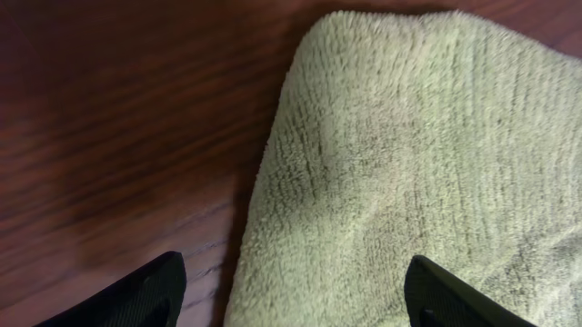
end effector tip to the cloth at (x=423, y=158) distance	97mm
